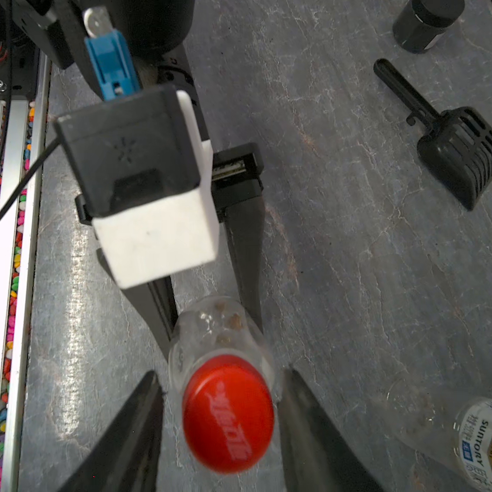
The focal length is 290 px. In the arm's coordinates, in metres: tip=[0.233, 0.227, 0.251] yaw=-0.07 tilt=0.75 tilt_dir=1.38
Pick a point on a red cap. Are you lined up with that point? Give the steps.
Red cap: pixel (228, 413)
Going straight down, the gripper lands at: (221, 390)
Error right in the picture ≈ 0.001 m
Error up in the picture ≈ -0.005 m
Picture right, in the arm's axes = (cos(yaw), sin(yaw)) = (cos(-0.07), sin(-0.07)) = (0.998, -0.070)
Picture up, in the arm's axes = (-sin(yaw), cos(yaw)) = (0.070, 0.998)
Move = error right · picture right + error up · picture up = 0.001 · (0.998, -0.070) + (-0.005) · (0.070, 0.998) = (0.001, -0.005) m
Target = tip + move = (0.233, 0.227) + (0.001, -0.005) = (0.234, 0.222) m
Length of the move = √(0.001² + (-0.005)²) = 0.005 m
Lined up (within 0.02 m)? 0.005 < 0.02, so yes
